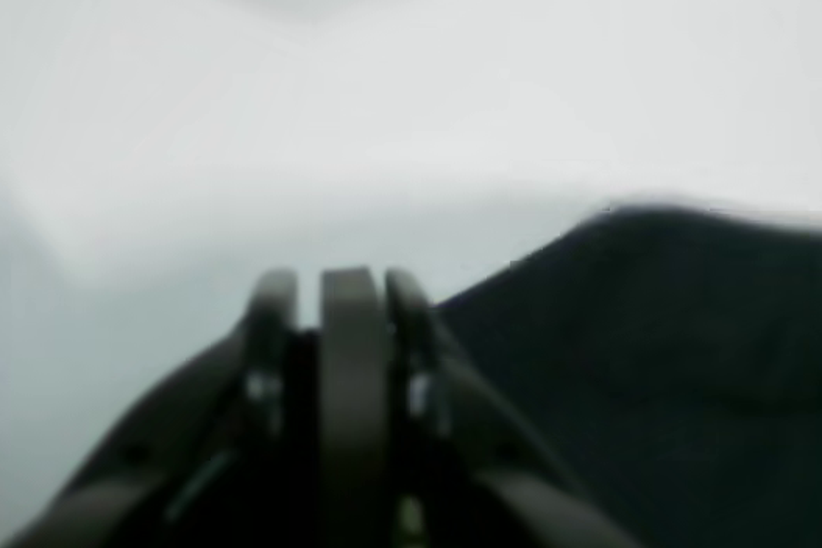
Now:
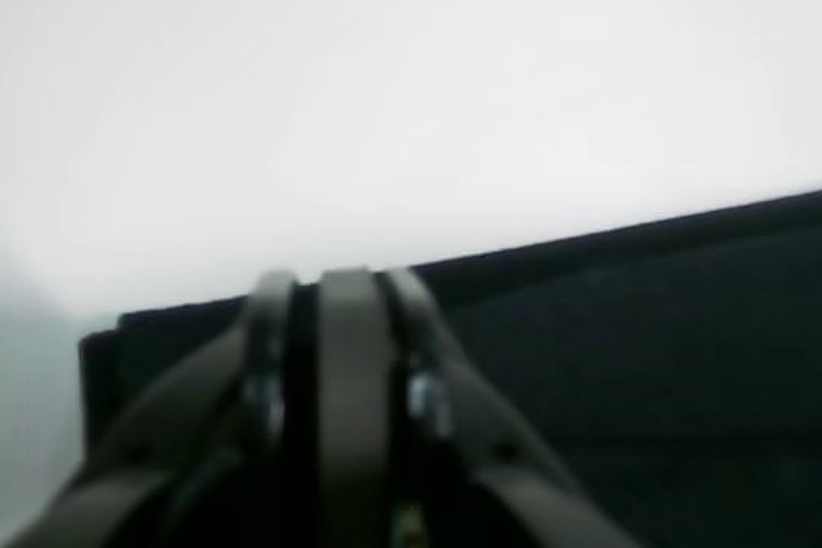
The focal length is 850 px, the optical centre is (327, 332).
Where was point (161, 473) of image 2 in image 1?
on the gripper
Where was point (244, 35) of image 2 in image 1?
out of view
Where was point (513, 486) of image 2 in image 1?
on the gripper
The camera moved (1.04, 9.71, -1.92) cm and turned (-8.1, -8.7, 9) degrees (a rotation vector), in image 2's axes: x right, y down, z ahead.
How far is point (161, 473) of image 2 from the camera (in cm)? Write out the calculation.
Match in image 1: it moves with the camera, so can't triangulate
Depth by eye ~ 8.4 cm
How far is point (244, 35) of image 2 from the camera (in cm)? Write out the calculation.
Match in image 1: out of view, so can't triangulate
Depth by eye ~ 20.6 cm
